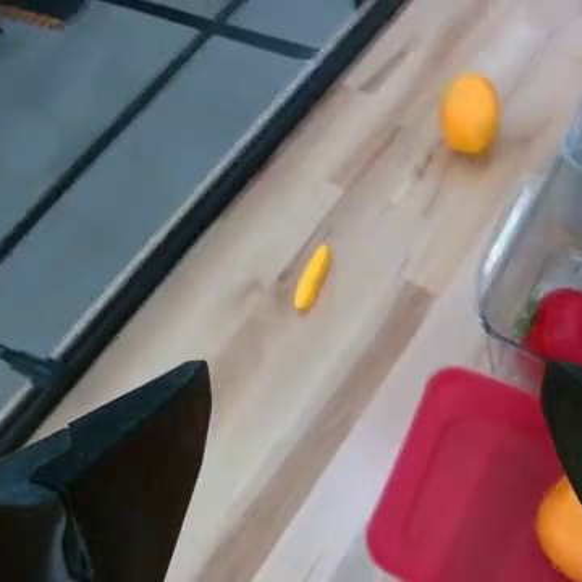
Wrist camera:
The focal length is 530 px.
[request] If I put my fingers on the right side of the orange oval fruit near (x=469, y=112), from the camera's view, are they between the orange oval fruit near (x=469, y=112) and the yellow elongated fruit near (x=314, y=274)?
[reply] no
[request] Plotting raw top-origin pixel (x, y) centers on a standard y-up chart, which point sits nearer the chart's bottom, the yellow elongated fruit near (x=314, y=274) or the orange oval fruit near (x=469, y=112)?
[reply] the orange oval fruit
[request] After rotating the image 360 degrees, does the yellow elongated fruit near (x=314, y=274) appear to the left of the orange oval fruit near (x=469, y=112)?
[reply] yes
